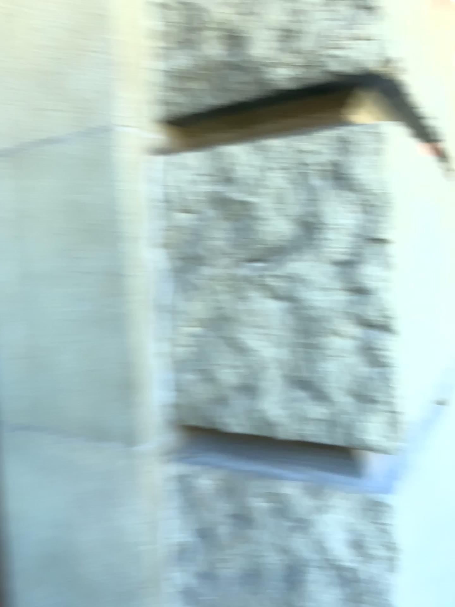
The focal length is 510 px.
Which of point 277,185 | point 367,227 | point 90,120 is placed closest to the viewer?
point 367,227

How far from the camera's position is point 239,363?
788 mm

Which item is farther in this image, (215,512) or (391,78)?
(215,512)

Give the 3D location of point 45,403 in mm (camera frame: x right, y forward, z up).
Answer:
(-330, 919, -182)

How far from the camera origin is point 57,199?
86cm

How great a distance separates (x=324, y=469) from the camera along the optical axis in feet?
2.57

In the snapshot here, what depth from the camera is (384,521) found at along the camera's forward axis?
711 millimetres

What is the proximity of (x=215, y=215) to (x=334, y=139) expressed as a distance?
0.21 m

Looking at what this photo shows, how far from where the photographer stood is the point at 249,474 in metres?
0.80

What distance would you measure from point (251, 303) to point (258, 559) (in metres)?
0.41

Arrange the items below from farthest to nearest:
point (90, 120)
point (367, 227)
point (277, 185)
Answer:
point (90, 120)
point (277, 185)
point (367, 227)

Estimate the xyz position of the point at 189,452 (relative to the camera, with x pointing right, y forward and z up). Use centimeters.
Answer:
(-7, 88, -26)

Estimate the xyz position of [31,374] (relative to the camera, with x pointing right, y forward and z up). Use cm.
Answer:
(-36, 93, -13)

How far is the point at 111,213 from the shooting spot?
0.81 m

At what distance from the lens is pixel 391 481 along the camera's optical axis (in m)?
0.75

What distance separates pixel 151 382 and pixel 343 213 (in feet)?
1.35

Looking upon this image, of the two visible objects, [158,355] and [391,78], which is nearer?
[391,78]

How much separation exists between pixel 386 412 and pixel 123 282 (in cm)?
44

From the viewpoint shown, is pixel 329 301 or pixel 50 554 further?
pixel 50 554

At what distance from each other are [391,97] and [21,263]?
26.8 inches

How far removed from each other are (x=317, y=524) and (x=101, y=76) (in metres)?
0.75

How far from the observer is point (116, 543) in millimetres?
865

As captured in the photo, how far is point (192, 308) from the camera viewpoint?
2.66 feet
